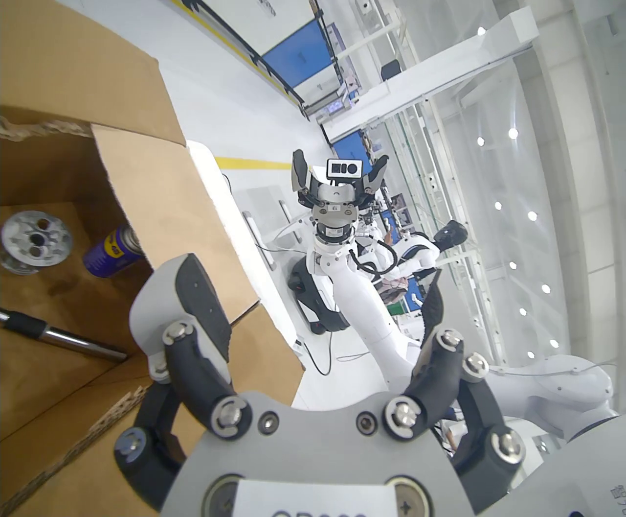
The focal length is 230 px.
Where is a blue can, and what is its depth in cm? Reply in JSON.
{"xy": [110, 247], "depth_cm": 25.8}
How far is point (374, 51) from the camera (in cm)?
625.2
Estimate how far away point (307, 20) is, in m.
2.802
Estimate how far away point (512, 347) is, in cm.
728.4
